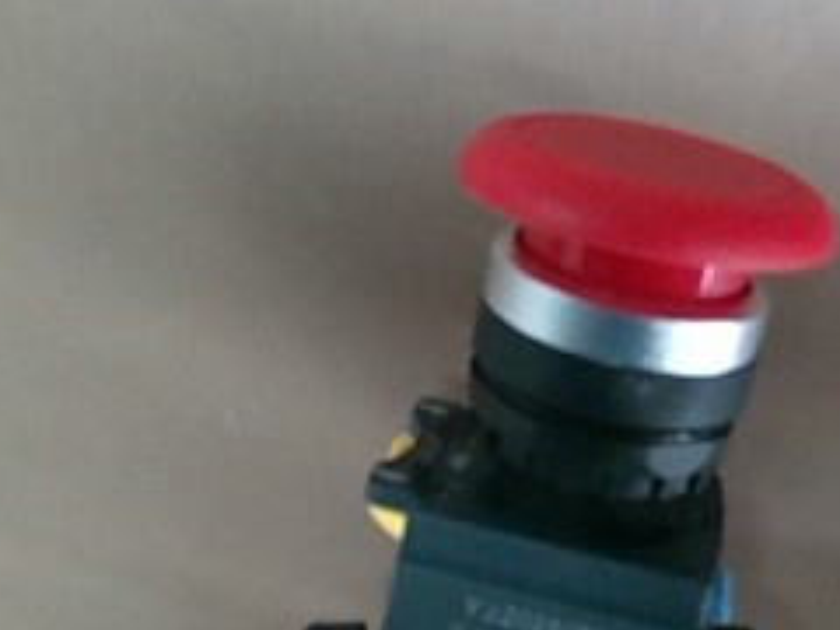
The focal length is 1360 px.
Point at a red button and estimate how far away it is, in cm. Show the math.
Pixel: (642, 215)
Opposite edges: (460, 172), (820, 262)
Apparent size = √((820 - 460)² + (262 - 172)²) = 371 px
Actual size ≈ 3.6 cm
Distance from the camera = focal length × actual size / apparent size = 1360 × 3.6 / 371 = 13.2 cm
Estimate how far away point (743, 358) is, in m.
0.14
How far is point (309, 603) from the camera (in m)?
0.19
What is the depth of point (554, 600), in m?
0.13
